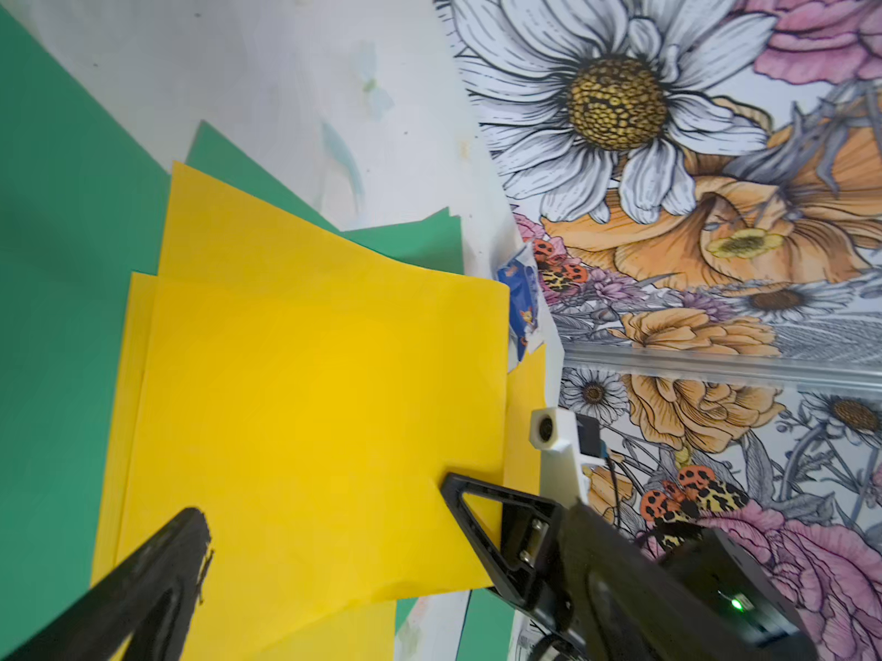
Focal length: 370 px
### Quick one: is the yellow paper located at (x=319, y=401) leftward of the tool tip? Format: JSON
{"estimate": true}

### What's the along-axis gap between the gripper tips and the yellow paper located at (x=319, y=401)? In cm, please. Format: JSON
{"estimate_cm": 10.7}

